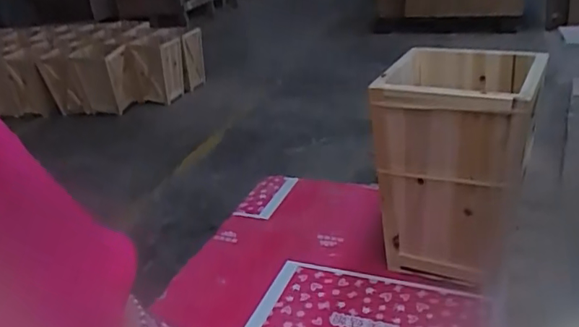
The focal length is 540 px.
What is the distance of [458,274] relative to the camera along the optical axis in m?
0.971

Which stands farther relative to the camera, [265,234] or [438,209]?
[265,234]

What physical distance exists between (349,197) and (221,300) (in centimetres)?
40.2

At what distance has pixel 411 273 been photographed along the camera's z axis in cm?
101.1

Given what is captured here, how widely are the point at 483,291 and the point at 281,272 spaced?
379mm

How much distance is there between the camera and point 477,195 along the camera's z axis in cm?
87.9

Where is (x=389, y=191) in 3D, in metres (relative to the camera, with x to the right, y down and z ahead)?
(0.180, 0.050, 0.965)

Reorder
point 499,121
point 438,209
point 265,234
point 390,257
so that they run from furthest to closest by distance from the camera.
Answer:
1. point 265,234
2. point 390,257
3. point 438,209
4. point 499,121

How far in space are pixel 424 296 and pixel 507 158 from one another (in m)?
0.288

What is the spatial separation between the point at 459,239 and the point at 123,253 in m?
0.778

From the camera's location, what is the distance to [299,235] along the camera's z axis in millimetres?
1201

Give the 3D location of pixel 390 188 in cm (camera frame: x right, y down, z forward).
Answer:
(18.2, 4.5, 96.0)

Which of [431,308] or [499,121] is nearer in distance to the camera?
[499,121]

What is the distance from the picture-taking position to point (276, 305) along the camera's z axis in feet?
3.213

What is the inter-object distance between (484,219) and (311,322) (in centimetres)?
34.5

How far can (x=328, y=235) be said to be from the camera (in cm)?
118.4

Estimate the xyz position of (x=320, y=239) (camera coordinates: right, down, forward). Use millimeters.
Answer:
(68, 164, 1168)

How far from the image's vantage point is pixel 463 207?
2.992ft

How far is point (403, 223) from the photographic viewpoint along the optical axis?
982 millimetres

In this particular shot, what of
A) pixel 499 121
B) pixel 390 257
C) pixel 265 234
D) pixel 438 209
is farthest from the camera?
pixel 265 234

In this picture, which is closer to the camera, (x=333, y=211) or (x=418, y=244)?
(x=418, y=244)

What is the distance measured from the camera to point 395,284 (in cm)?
100.3

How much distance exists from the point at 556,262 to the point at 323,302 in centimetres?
39.5
